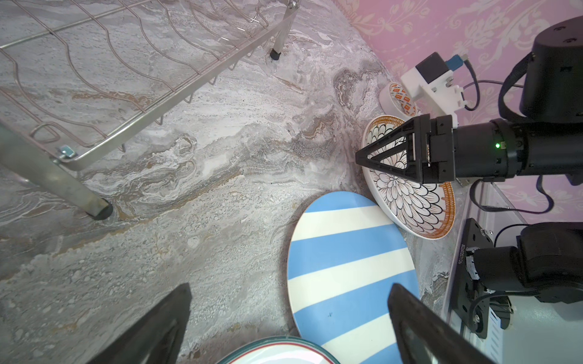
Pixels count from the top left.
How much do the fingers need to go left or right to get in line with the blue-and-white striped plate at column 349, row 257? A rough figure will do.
right 0.08 metres

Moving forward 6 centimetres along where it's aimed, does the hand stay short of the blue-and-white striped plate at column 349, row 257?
yes

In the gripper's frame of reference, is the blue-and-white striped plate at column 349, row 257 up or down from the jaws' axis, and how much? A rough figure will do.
down 0.12 metres

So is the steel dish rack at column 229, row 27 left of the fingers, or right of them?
left

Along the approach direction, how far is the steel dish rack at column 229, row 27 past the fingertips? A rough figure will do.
0.33 metres

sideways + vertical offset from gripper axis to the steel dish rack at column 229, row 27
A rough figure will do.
left 0.09 metres / up 0.14 metres

